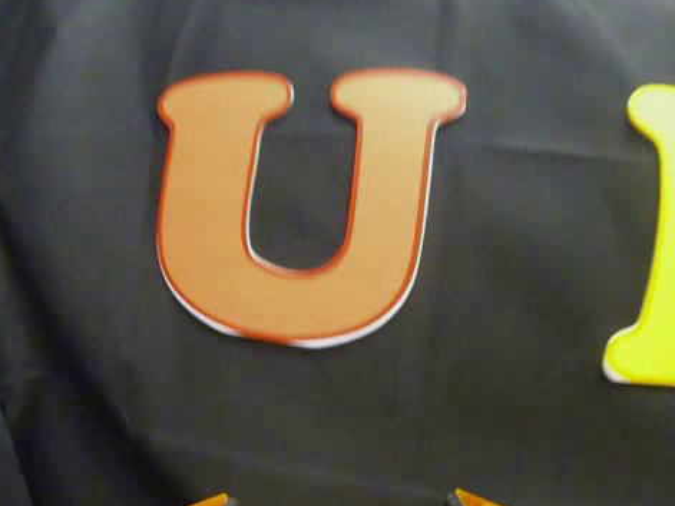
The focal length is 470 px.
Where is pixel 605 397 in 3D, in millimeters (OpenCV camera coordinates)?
(203, 118, 286)

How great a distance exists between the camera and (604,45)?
29.1cm

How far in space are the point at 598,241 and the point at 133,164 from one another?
38.4 centimetres

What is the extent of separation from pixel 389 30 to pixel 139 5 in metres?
0.258

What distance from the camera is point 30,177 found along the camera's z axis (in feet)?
1.271

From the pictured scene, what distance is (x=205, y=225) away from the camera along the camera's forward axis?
368 millimetres

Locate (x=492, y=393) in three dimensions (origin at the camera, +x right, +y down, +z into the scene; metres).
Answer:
(0.113, 0.114, 0.305)

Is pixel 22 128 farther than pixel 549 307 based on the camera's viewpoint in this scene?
Yes

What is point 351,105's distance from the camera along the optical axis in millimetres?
337

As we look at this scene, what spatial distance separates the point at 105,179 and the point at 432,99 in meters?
0.292

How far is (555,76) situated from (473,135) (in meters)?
0.090

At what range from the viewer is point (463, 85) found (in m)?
0.319

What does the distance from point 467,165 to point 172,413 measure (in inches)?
13.38

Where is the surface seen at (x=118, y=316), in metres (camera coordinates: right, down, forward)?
(-0.201, 0.060, 0.381)

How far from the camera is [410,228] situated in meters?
0.338

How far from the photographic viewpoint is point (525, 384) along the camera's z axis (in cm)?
29.8

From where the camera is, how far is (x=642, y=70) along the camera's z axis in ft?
0.933

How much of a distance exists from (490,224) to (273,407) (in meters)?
0.238

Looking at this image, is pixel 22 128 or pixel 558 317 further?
pixel 22 128

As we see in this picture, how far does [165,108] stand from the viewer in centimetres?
36.8
